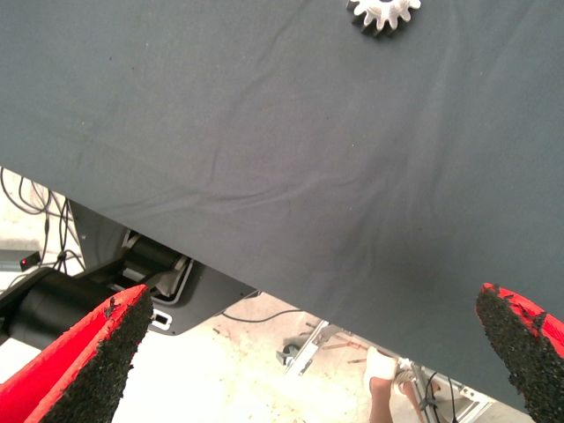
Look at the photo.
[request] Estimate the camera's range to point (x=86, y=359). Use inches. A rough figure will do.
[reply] 3 in
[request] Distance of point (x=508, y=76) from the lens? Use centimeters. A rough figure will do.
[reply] 27 cm
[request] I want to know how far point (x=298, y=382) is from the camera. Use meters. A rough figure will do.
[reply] 1.31 m
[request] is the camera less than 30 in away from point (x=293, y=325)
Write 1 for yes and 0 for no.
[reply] 0
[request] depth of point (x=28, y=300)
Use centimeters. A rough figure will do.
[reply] 51 cm
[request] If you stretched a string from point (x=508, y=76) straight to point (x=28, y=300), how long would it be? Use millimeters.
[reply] 670 mm
